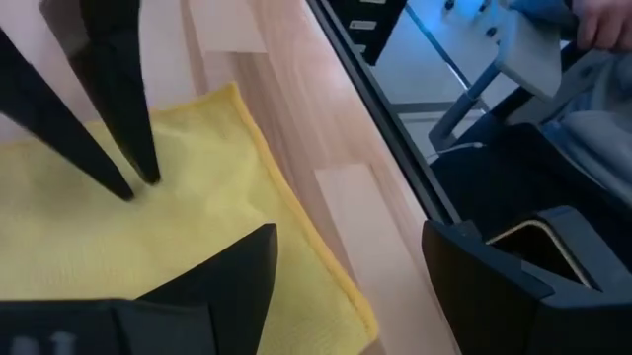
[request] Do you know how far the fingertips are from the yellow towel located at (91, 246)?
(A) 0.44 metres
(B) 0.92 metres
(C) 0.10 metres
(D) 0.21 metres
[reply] (C)
